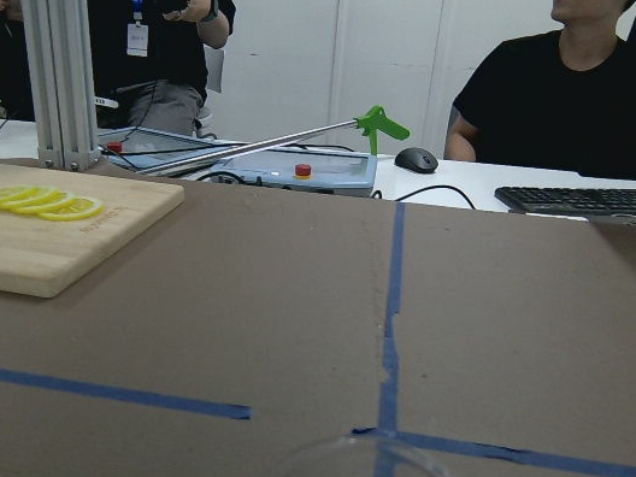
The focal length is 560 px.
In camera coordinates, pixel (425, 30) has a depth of 93.3 in.
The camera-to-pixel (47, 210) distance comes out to 19.1 in.
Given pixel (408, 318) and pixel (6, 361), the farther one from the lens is pixel (408, 318).
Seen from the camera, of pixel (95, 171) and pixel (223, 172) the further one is pixel (223, 172).
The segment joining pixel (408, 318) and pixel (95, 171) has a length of 17.0 in.
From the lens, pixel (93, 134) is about 26.1 in away.
